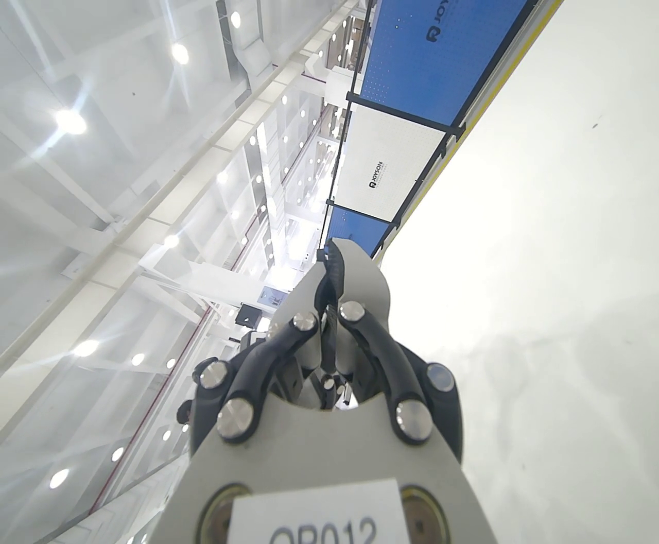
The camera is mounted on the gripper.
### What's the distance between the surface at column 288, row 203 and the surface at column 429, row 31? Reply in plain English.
They're about 7.85 m apart.

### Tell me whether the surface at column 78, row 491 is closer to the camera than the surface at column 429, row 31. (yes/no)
no

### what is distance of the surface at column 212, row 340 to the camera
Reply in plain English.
Somewhere near 9.06 m.

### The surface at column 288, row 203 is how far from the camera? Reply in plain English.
9.12 m from the camera.

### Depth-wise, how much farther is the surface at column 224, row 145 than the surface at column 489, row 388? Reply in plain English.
Roughly 6.96 m.

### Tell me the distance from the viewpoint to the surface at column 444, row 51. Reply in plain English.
1.75 m from the camera.

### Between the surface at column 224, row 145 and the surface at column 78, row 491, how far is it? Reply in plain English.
My estimate is 10.32 m.

